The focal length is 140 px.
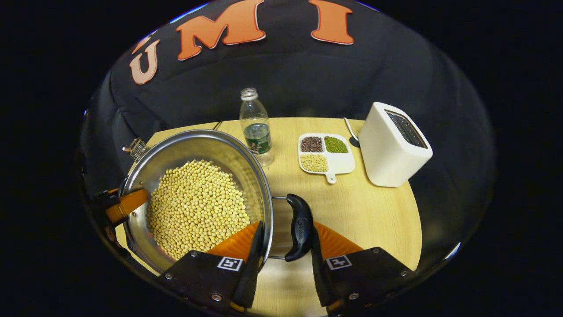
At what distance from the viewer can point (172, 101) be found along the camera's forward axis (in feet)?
1.341

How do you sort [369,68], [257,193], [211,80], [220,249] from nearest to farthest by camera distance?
[220,249], [257,193], [369,68], [211,80]

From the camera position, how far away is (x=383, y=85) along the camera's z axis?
32.2 cm

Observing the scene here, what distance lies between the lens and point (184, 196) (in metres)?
0.180

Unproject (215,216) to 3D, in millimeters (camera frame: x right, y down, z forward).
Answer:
(-94, 87, 169)

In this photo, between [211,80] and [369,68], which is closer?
[369,68]

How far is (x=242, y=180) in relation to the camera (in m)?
0.187

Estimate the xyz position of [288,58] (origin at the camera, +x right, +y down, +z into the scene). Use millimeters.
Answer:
(20, -344, 306)

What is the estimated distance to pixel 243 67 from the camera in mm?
333

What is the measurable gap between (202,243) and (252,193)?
114 millimetres

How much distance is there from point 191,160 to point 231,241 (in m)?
0.179

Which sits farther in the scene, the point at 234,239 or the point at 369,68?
the point at 369,68

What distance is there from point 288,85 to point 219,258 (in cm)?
48.4

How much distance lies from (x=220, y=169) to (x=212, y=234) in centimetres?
11.3

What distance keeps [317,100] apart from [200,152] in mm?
412

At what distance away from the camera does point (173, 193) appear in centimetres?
17.8

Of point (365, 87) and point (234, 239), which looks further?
point (365, 87)

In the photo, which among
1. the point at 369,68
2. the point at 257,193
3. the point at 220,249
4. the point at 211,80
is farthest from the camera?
the point at 211,80

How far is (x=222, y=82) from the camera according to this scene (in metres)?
0.371

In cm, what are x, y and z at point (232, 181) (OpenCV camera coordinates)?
(-7.3, 3.2, 19.9)

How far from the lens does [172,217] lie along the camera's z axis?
15.6cm

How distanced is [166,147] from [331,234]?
0.260 m

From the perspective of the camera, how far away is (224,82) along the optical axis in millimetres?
373
